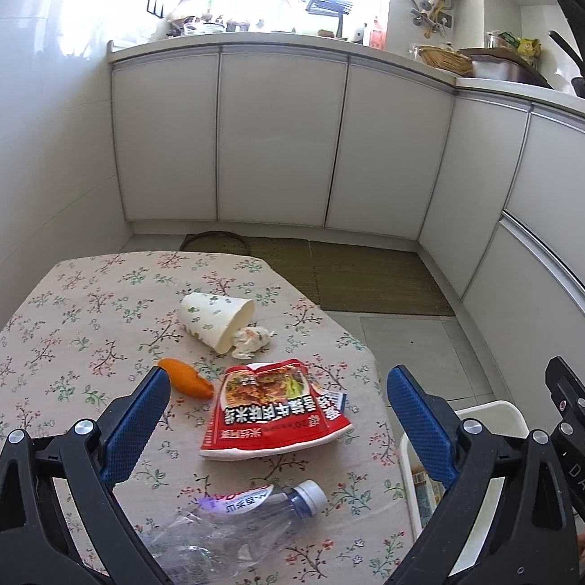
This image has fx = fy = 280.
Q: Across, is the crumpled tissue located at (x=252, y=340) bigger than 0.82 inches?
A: yes
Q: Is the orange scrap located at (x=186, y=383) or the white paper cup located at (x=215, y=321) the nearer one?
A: the orange scrap
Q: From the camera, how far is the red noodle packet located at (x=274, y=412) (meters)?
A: about 0.219 meters
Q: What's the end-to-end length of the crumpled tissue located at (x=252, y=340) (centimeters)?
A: about 5.2 centimeters
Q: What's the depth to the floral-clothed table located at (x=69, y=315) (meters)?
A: about 0.340 meters
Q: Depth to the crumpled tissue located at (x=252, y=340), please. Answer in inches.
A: about 12.8 inches
